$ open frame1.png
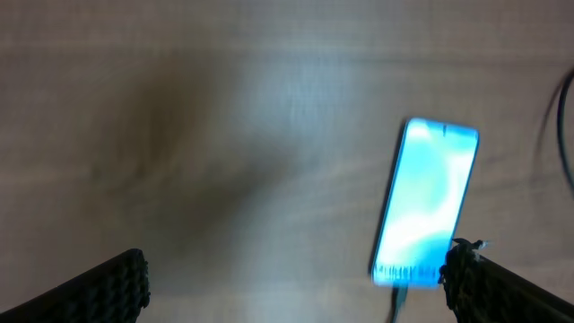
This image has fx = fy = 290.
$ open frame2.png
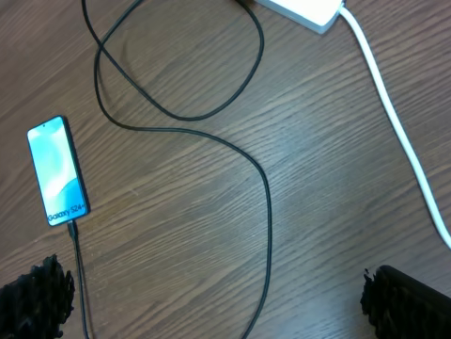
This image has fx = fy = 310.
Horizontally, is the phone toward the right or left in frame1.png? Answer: right
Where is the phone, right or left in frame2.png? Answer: left
